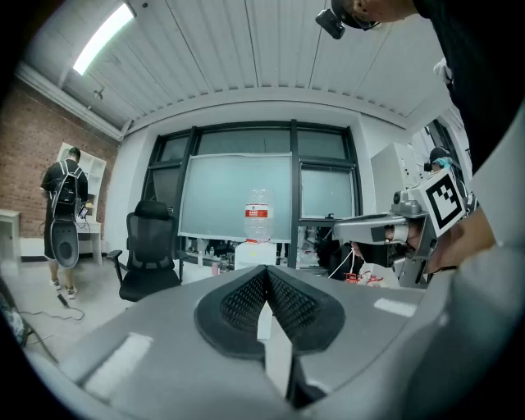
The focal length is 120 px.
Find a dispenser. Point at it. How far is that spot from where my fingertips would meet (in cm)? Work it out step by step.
Where the fingertips would meet: pixel (272, 264), depth ≈ 11.0 cm
Dispenser: pixel (253, 255), depth ≈ 82.5 cm
Forward = object depth − fingertip depth = 82.5 − 11.0 = 71.5 cm
Right of the fingertips ≈ -8.1 cm
Down from the fingertips ≈ 27.8 cm
Straight-line distance = √(forward² + right² + down²) = √(71.5² + (-8.1)² + 27.8²) = 77.1 cm
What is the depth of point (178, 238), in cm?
157.0
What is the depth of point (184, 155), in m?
1.646
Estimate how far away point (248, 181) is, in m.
1.615
